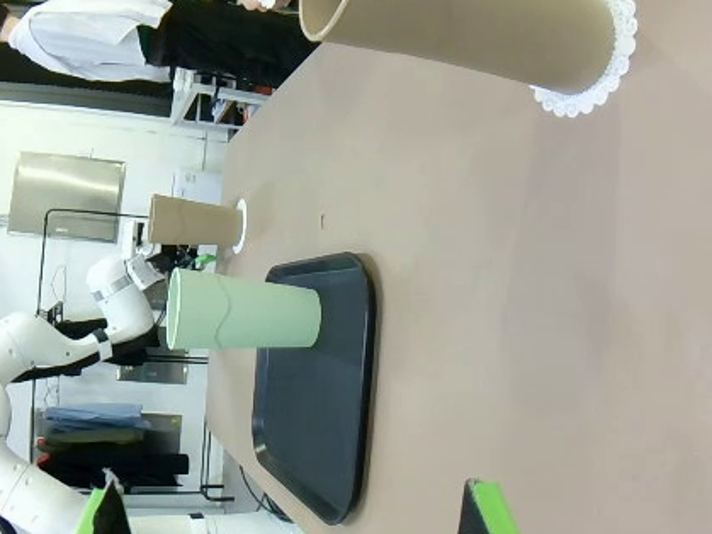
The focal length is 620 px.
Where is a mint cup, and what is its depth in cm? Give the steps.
Pixel: (216, 310)
Edge pixels: (243, 281), (243, 347)
Span in pixels = 347 - 281 = 66 px
Actual span ≈ 7.0 cm
Distance from the camera = focal length × actual span / span in pixels = 620 × 7.0 / 66 = 65.8 cm
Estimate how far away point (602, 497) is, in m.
0.282
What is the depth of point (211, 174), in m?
4.538
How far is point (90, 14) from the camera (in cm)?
210.7
